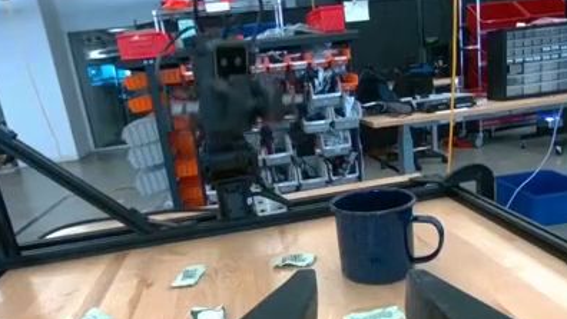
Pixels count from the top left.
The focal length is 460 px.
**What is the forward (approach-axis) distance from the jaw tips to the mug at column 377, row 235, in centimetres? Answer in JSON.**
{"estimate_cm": 36.5}

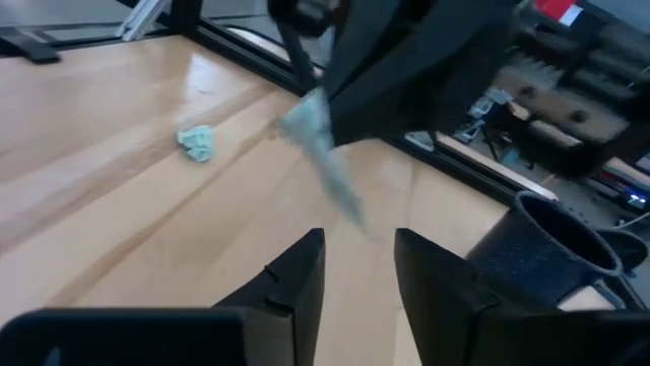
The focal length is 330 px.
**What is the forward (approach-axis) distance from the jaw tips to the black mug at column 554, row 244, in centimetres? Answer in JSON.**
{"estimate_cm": 13.6}

